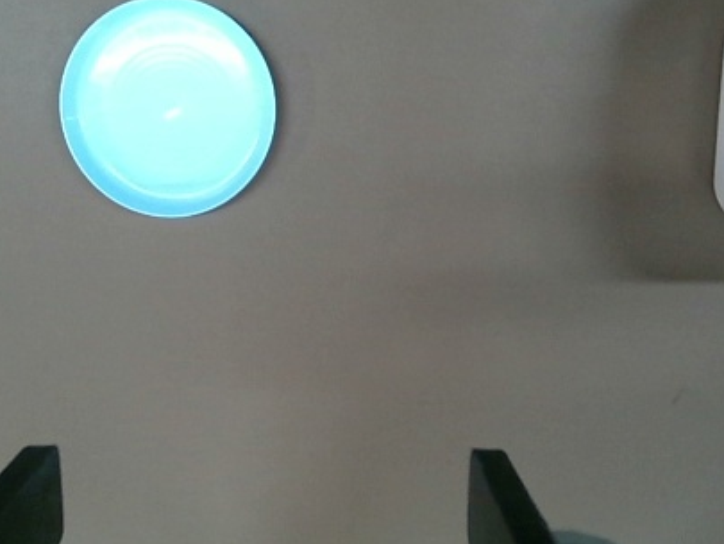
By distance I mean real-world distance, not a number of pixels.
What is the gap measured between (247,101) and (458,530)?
0.45m

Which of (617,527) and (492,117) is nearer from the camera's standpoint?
(492,117)

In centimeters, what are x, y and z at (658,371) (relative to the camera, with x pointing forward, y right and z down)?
(65.7, 26.8, 8.9)

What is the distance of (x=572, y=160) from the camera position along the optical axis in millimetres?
606

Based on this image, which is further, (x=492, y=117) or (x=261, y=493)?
(x=261, y=493)

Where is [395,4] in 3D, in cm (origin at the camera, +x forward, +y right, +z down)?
(56.9, 2.8, -22.4)

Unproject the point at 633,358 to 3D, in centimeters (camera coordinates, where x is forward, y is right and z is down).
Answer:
(65.3, 24.5, 7.7)

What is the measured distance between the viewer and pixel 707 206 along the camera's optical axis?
619mm

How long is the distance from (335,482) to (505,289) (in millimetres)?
245

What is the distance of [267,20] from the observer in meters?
0.57

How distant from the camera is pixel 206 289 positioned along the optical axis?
2.052 ft

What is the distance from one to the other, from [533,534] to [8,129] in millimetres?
601

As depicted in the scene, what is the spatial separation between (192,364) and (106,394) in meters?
0.09

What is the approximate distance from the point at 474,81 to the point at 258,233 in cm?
22.9

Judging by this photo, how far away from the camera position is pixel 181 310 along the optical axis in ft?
2.07

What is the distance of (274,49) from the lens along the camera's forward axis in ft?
1.89

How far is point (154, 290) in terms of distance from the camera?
0.62 metres

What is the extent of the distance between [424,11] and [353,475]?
0.43 m

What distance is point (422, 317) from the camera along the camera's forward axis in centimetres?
63.8

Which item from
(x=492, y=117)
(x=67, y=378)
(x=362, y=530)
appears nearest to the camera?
(x=492, y=117)

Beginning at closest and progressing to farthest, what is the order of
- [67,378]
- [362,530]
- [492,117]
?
[492,117]
[67,378]
[362,530]

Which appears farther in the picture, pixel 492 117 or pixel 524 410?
pixel 524 410

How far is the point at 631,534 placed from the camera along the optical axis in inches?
27.47
